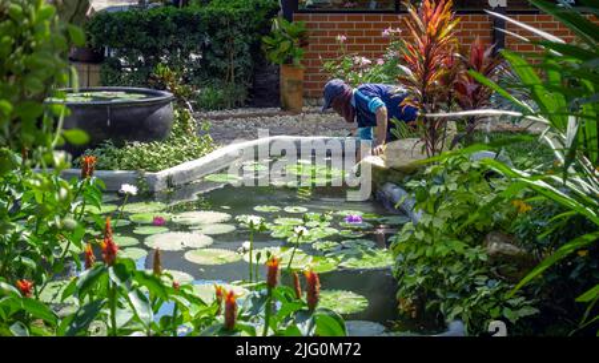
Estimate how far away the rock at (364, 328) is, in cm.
420.1
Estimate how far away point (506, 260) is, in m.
4.023
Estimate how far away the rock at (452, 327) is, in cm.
388.3
